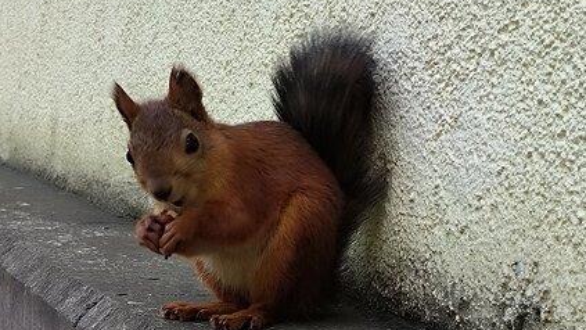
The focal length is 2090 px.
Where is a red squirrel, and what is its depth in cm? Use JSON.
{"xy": [259, 185], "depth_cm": 134.8}
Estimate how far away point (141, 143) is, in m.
1.356
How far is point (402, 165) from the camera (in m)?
1.379
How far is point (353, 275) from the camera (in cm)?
146.5
